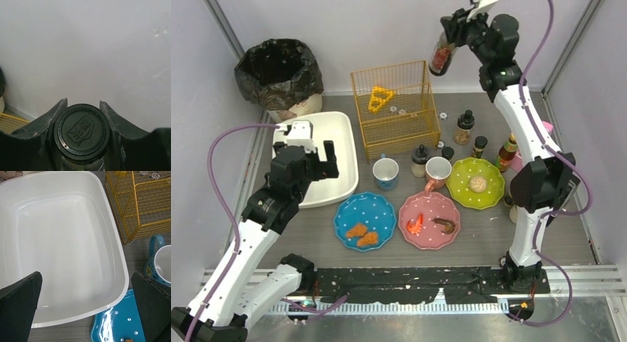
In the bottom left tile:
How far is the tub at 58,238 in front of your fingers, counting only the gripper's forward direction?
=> 227mm
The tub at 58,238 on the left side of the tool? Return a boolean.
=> true
